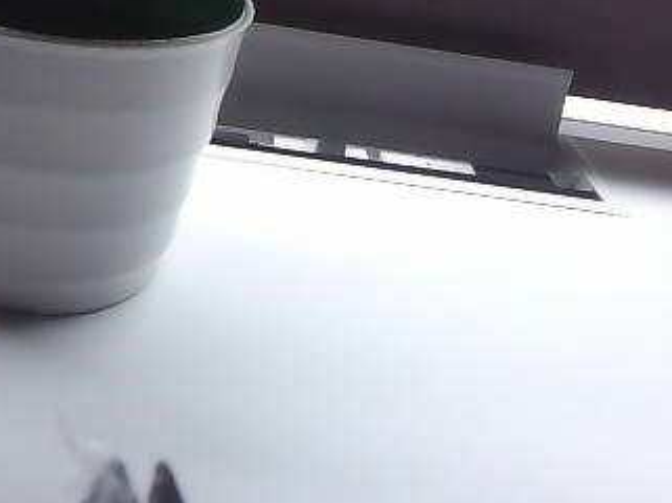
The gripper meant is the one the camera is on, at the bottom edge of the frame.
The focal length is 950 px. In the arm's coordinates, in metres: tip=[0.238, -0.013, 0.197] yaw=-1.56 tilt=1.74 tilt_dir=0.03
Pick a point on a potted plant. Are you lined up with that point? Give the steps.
Potted plant: pixel (57, 55)
Spot straight below the gripper: below the picture
Offset right in the picture ≈ -0.049 m
Offset up in the picture ≈ 0.252 m
Picture right, in the arm's axes = (cos(yaw), sin(yaw)) = (cos(-1.56), sin(-1.56)) = (0.011, -1.000)
Picture up, in the arm's axes = (-sin(yaw), cos(yaw)) = (1.000, 0.011)
Move = offset right · picture right + offset up · picture up = -0.049 · (0.011, -1.000) + 0.252 · (1.000, 0.011) = (0.251, 0.052) m
New position = tip + move = (0.238, -0.013) + (0.251, 0.052) = (0.489, 0.039) m
Length of the move = √(0.251² + 0.052²) = 0.256 m
Lined up (within 0.02 m)? 0.256 ≥ 0.02, so no
